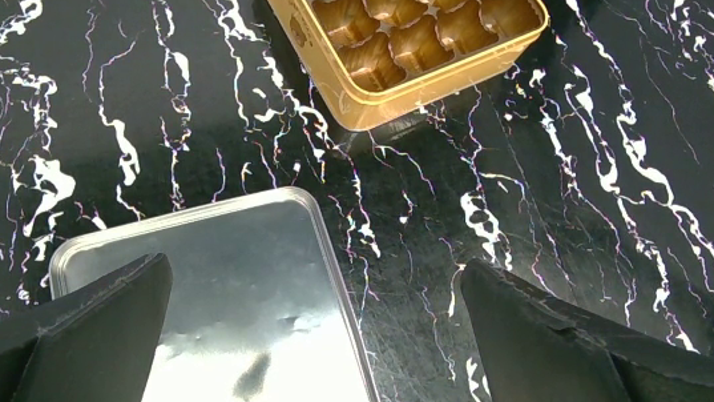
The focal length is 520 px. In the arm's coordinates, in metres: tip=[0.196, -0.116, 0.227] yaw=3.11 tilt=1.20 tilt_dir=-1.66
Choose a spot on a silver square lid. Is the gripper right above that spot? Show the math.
Silver square lid: pixel (261, 394)
Going straight down, the gripper lands at: (269, 336)
Offset right in the picture: about -0.004 m
Offset up in the picture: about -0.038 m
Picture right, in the arm's axes = (cos(yaw), sin(yaw)) = (cos(3.11), sin(3.11)) = (-1.000, 0.032)
Picture up, in the arm's axes = (-sin(yaw), cos(yaw)) = (-0.032, -1.000)
Move = offset right * picture right + offset up * picture up = -0.004 * (-1.000, 0.032) + (-0.038) * (-0.032, -1.000) = (0.005, 0.038) m
New position = tip + move = (0.196, -0.116) + (0.005, 0.038) = (0.201, -0.078) m
Distance to move = sqrt(0.005^2 + 0.038^2) = 0.038 m
Lined up (within 0.02 m)? 0.038 >= 0.02, so no
